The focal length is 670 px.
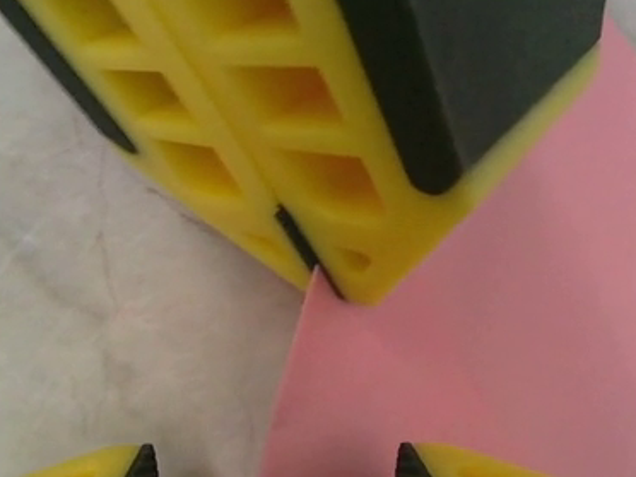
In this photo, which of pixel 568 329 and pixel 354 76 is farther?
pixel 568 329

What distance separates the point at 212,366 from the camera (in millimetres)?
118

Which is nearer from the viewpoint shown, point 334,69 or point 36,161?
point 334,69

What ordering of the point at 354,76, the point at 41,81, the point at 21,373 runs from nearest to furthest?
the point at 354,76 → the point at 21,373 → the point at 41,81

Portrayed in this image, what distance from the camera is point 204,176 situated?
0.087 meters

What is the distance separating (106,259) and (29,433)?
33 millimetres

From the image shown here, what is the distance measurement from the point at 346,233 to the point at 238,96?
0.020 m

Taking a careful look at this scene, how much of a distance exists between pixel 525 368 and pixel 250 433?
2.18 inches

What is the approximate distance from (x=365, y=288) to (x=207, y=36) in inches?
1.53

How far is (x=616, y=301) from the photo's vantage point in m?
0.149

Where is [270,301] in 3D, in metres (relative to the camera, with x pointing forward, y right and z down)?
(0.127, -0.009, 0.012)

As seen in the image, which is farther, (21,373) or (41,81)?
(41,81)

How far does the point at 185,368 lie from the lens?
116 millimetres

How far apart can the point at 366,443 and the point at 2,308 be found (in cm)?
6.4

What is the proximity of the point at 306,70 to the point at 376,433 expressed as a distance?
2.57 inches

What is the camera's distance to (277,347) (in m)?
0.124

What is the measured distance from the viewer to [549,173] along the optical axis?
14.9cm

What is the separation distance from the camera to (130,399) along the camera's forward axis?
0.111 m

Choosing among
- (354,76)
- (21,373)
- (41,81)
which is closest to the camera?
(354,76)

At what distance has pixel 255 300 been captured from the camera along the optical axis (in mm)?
126

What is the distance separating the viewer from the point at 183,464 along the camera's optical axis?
0.358 feet

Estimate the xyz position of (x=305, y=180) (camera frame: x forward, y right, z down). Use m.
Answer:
(0.073, -0.001, -0.006)

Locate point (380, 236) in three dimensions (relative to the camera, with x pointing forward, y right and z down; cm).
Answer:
(7.2, 0.7, 0.0)
